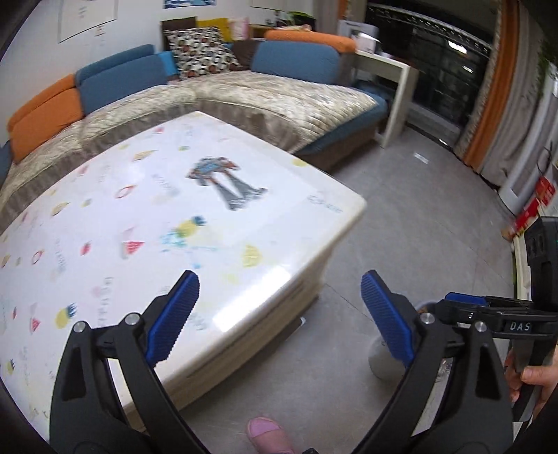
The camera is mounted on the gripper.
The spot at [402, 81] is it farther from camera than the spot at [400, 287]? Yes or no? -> Yes
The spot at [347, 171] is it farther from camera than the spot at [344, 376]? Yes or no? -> Yes
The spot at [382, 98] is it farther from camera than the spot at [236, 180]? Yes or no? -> Yes
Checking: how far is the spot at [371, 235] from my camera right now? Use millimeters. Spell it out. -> Nine hundred thirty-two millimetres
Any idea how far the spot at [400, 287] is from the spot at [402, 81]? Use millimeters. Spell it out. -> One thousand three hundred eighty-five millimetres
